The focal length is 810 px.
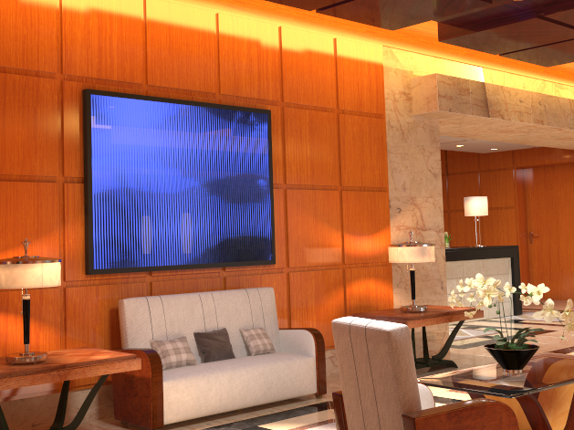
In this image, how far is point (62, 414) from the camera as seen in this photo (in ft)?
18.3

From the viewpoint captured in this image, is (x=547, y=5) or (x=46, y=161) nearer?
(x=46, y=161)

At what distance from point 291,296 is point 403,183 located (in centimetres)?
219

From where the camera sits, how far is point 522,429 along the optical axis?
5.07 metres

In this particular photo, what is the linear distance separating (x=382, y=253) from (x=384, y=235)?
20cm

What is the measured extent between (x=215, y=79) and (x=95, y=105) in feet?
4.40

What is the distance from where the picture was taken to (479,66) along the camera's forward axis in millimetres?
10363

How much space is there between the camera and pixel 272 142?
770cm

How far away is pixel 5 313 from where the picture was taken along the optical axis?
5.75 metres

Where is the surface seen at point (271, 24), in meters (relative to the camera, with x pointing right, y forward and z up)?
(-0.15, 7.76, 1.85)

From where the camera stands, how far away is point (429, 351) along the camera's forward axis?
30.7ft

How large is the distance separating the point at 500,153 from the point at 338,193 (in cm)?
952

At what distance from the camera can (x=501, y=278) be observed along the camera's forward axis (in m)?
13.5

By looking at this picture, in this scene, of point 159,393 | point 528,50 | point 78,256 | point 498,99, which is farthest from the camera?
point 498,99

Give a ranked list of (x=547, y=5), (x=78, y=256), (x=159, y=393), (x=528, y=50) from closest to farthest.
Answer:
(x=159, y=393), (x=78, y=256), (x=547, y=5), (x=528, y=50)

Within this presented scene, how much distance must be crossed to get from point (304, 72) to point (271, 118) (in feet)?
2.26

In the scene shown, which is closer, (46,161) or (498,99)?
(46,161)

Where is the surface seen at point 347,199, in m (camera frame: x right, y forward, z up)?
(0.62, 8.41, 0.16)

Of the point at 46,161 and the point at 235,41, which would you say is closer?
the point at 46,161

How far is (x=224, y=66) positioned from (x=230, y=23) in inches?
16.6

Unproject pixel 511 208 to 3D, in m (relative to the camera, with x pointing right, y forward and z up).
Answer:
(4.56, 16.83, 0.14)

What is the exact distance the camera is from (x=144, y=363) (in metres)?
5.79

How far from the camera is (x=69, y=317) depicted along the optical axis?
611 centimetres
